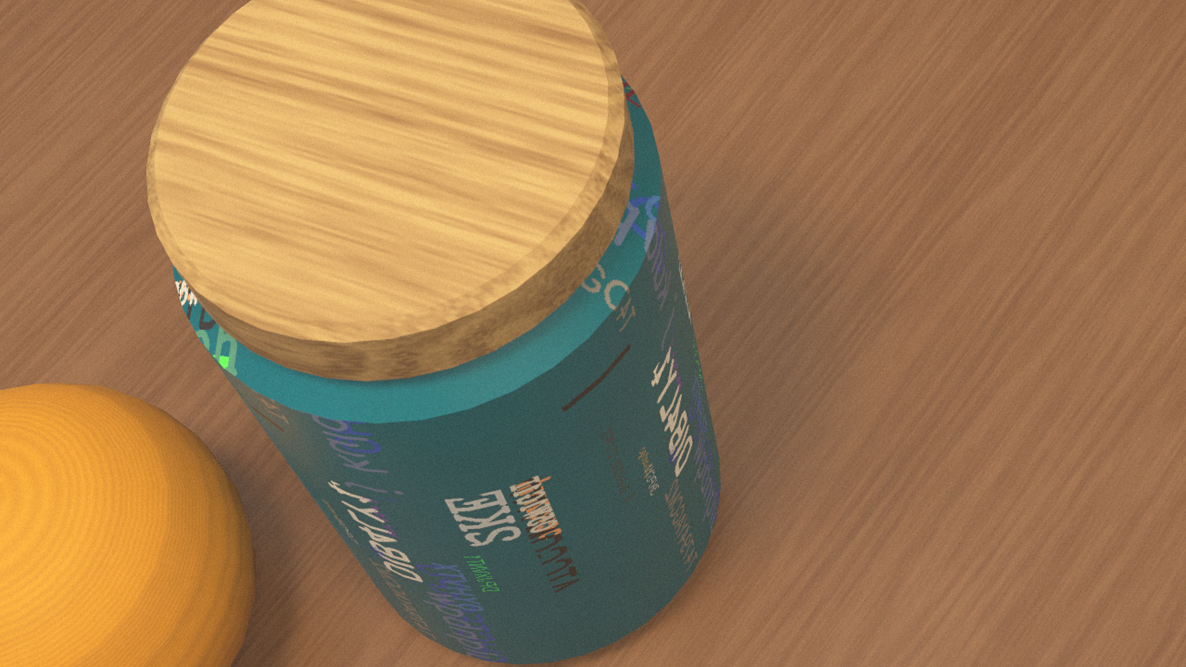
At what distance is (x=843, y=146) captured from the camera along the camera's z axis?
0.385 meters

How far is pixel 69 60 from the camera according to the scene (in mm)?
435

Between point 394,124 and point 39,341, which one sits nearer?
point 394,124

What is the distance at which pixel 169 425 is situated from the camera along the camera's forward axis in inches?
12.48

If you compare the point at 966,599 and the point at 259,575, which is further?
the point at 259,575

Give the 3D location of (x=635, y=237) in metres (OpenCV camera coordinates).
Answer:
(0.006, -0.014, 0.245)

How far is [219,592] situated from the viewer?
0.307 m

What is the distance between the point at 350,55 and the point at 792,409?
0.144m

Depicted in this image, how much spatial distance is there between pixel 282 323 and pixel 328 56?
0.045 metres

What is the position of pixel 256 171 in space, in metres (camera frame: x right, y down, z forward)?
(-0.048, -0.023, 0.239)

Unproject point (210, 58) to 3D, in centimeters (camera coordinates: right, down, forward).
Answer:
(-5.7, -4.1, 25.1)

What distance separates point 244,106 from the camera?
0.245 meters

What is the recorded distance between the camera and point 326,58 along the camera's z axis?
9.74 inches

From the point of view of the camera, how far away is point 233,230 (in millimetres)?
234

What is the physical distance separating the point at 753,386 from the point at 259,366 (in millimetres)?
142

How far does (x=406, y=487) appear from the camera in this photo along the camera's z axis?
25.8 cm

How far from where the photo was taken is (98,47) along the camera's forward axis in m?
0.436

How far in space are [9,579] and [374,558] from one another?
2.43 inches

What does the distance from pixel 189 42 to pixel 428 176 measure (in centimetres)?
22.1

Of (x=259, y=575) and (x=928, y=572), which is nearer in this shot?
(x=928, y=572)

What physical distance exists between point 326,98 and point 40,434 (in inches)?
3.85

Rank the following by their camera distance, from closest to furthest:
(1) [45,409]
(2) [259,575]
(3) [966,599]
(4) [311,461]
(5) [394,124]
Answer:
1. (5) [394,124]
2. (4) [311,461]
3. (1) [45,409]
4. (3) [966,599]
5. (2) [259,575]

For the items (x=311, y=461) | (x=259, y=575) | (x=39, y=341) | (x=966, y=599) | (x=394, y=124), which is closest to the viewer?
(x=394, y=124)
